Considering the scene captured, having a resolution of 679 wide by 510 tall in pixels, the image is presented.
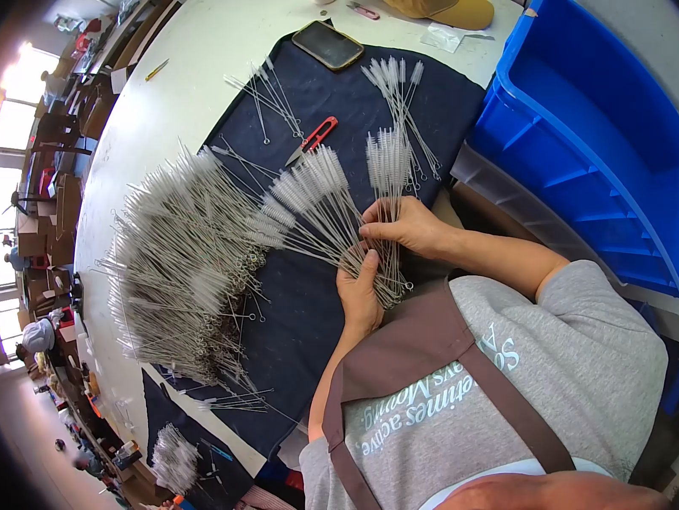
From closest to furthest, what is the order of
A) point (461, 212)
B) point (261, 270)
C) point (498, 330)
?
point (498, 330)
point (261, 270)
point (461, 212)

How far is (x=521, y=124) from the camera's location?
0.888ft

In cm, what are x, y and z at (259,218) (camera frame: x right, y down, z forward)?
(-11.4, -5.1, 35.4)

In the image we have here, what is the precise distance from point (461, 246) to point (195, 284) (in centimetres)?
39.6

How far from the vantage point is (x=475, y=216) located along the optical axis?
0.91m

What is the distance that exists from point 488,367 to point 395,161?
327mm

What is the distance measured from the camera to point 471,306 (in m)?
0.23

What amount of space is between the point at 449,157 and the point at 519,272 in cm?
21.7

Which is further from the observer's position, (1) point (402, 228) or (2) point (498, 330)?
(1) point (402, 228)

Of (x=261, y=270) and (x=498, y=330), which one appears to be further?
(x=261, y=270)

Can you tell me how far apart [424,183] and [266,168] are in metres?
0.28

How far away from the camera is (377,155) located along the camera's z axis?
0.29 metres

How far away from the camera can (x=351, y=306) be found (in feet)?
1.15

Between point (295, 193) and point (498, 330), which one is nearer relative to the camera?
point (498, 330)

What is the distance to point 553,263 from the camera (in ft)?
0.85

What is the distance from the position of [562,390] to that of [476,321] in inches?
4.35

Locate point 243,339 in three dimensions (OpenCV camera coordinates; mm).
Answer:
(-197, 170, 487)

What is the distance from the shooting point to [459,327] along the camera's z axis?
0.22 metres

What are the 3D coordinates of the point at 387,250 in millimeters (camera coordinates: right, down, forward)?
(65, -6, 354)

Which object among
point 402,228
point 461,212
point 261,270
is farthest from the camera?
point 461,212

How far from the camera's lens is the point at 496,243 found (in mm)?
286

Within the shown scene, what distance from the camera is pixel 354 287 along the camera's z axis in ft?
1.15

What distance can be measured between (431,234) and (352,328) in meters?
0.16
